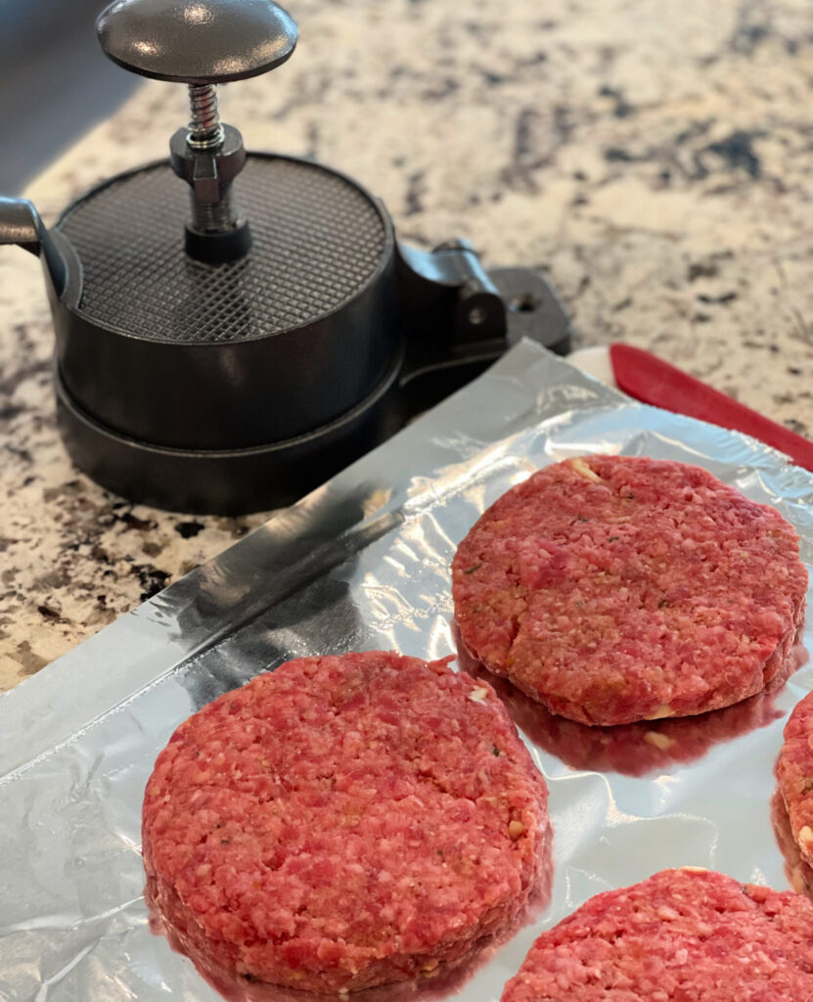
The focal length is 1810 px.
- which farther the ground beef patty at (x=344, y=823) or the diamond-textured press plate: the diamond-textured press plate
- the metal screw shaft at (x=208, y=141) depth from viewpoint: 58.1 centimetres
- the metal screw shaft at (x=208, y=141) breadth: 1.1 centimetres
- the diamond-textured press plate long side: 10.5 centimetres
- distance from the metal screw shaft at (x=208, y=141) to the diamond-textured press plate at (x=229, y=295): 5.2 centimetres
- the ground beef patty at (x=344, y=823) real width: 11.6 centimetres
